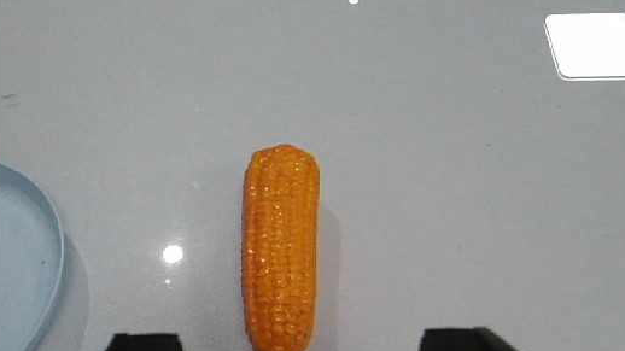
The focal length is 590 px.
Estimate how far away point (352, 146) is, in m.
0.40
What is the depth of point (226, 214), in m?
0.38
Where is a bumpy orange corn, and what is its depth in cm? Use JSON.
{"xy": [281, 189], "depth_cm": 33.3}
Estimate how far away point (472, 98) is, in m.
0.42
